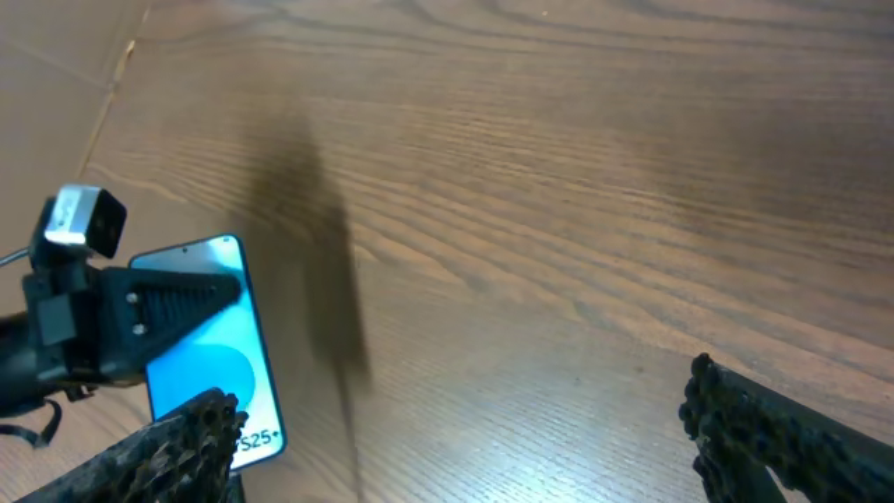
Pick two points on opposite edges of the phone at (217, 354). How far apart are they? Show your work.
Real size ~ 7.2 cm
Edge pixels: (147, 370), (262, 344)
Size in pixels = sqrt((262 - 147)**2 + (370 - 344)**2) = 118 px
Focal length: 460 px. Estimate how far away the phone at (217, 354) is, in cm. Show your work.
Distance from the camera = focal length * real size / size in pixels = 460 * 7.2 / 118 = 28.1 cm
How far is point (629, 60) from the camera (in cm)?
31.8
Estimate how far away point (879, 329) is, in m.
0.225
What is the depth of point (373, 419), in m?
0.347
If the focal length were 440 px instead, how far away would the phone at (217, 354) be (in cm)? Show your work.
Distance from the camera = focal length * real size / size in pixels = 440 * 7.2 / 118 = 26.8 cm
